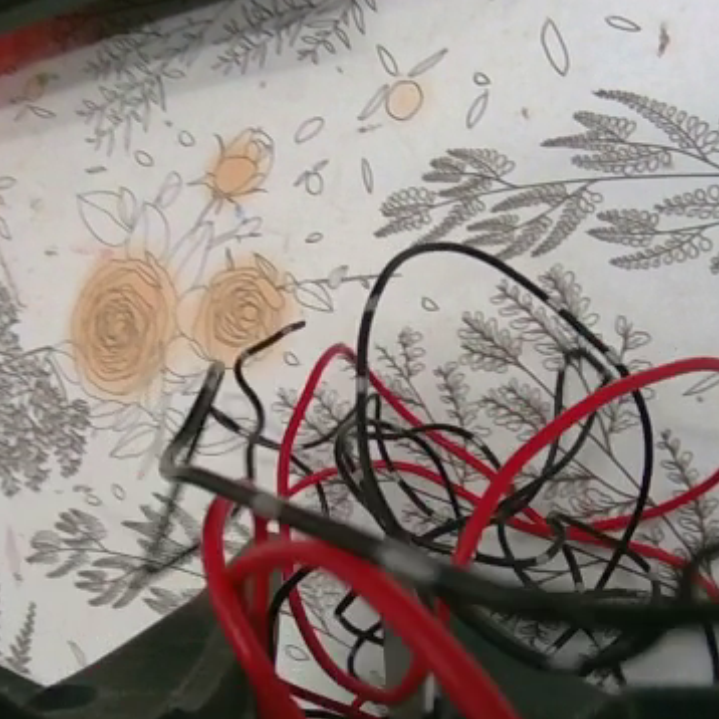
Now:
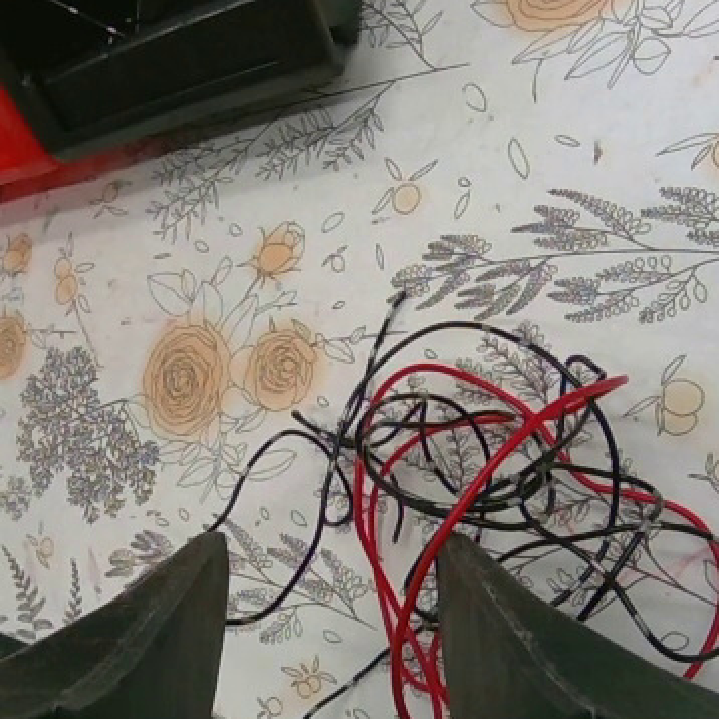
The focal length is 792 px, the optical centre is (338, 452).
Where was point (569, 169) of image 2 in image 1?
[623, 63]
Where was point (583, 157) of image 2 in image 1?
[643, 47]
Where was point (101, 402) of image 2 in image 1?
[22, 350]
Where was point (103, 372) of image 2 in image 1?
[24, 313]
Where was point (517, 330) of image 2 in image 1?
[544, 277]
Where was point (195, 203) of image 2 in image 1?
[137, 104]
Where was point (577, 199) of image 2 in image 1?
[632, 104]
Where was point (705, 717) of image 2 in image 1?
on the gripper
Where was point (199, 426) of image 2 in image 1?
[139, 385]
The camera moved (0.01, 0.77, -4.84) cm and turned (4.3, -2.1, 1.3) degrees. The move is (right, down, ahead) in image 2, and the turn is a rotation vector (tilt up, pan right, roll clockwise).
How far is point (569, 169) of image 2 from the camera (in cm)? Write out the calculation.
Match in image 1: (623, 63)
Lens distortion: small
Without the rotation = (623, 63) rotated by (-4.3, 2.1, -1.3) degrees = (638, 123)
Shift in x = 638 - 569 = 69 px
Pixels from centre = 638 - 338 = 300 px
Depth = (focal length * move right - pixels from centre * move ahead) / shift = (792 * 0.01 - 300 * (-4.84)) / 69 = (7.92 - (-1452)) / 69 = 1459.92 / 69 = 21.2 cm
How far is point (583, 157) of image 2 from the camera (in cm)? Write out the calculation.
Match in image 1: (643, 47)
Lens distortion: small
Without the rotation = (643, 47) rotated by (-4.3, 2.1, -1.3) degrees = (657, 107)
Shift in x = 657 - 583 = 74 px
Pixels from centre = 657 - 338 = 319 px
Depth = (focal length * move right - pixels from centre * move ahead) / shift = (792 * 0.01 - 319 * (-4.84)) / 74 = (7.92 - (-1543.96)) / 74 = 1551.88 / 74 = 21.0 cm
